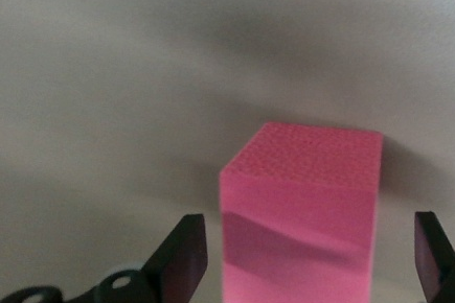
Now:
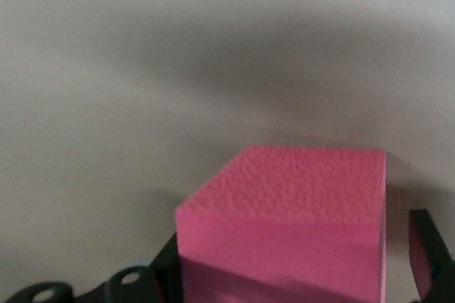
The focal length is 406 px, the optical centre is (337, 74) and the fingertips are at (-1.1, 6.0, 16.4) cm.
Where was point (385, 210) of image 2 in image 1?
[381, 181]
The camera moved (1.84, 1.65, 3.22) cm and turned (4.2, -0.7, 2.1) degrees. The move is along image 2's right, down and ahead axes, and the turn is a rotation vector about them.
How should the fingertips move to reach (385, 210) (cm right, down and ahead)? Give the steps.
Same point in image 1: (381, 181)
Lens distortion: small
Corrected for the turn = (381, 181) rotated by (-4.2, 0.7, -2.1) degrees = (392, 212)
Disparity in x = 392 - 385 = 7 px, too small to triangulate
Depth ≈ 14.8 cm
Right of the camera = (x - centre x) * depth / focal length = (385 - 337) * 14.8 / 406 = 1.7 cm
Down from the camera = (y - centre y) * depth / focal length = (210 - 74) * 14.8 / 406 = 5.0 cm
From the fingertips = (right, down, depth) - fingertips = (1.7, 5.0, 14.8) - (-1.1, 6.0, 16.4) = (2.8, -1.0, -1.6) cm
Would closing now pinch that exact spot? maybe
